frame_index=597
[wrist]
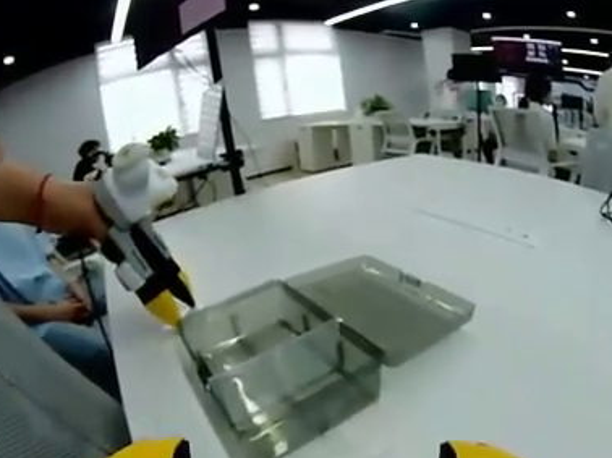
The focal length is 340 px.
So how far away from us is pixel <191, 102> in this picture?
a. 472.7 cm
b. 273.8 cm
a.
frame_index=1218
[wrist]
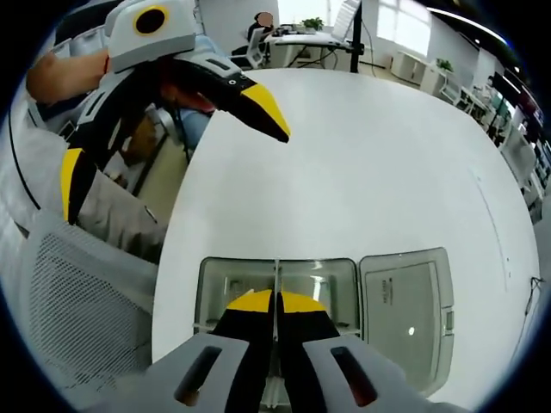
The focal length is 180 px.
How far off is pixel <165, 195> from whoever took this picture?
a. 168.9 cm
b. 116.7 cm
b.
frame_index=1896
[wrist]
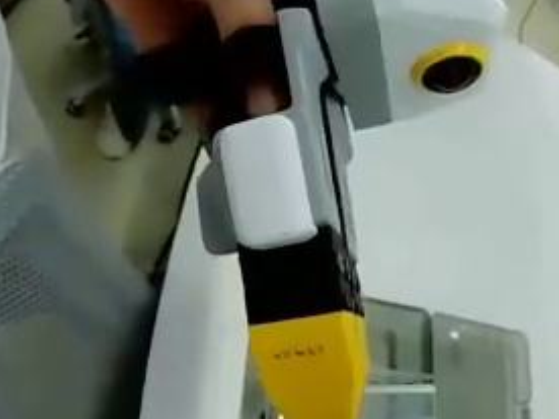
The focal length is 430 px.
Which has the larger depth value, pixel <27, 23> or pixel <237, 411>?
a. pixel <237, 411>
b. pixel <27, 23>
b.
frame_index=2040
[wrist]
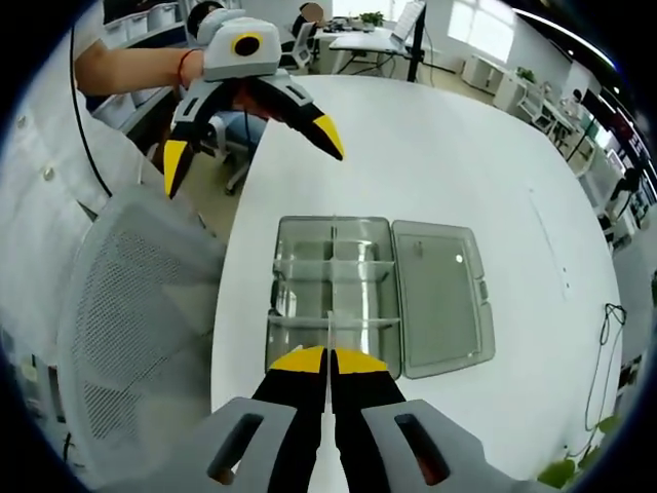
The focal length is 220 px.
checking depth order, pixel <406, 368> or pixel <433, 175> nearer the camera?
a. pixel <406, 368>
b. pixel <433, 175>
a.
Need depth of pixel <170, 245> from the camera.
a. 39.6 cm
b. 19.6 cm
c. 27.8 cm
b.
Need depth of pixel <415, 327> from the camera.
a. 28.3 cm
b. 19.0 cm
b.
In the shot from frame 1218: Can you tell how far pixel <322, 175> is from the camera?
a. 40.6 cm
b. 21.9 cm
b.
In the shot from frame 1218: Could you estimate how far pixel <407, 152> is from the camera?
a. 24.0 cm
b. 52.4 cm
a.
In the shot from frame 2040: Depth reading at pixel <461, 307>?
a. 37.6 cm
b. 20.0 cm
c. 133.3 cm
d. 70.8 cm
b.
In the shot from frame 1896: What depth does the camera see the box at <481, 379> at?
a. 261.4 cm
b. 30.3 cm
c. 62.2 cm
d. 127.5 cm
b.
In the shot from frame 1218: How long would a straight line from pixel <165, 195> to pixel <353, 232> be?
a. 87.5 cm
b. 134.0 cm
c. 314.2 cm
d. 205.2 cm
b.
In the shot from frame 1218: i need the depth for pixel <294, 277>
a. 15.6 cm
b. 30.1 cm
a.
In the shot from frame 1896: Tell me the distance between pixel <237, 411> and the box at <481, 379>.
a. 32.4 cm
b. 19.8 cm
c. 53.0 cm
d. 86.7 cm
b.
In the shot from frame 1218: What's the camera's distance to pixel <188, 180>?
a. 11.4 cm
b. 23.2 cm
b.
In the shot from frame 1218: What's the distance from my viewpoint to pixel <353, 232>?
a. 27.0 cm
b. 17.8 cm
b.
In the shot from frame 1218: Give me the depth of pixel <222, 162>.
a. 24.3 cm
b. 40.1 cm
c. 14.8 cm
a.
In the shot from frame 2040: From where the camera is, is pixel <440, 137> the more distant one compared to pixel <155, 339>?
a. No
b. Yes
b.
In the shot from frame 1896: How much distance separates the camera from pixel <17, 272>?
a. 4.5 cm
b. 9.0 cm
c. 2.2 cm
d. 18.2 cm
d.
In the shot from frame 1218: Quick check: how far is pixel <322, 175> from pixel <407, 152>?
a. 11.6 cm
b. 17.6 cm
b.
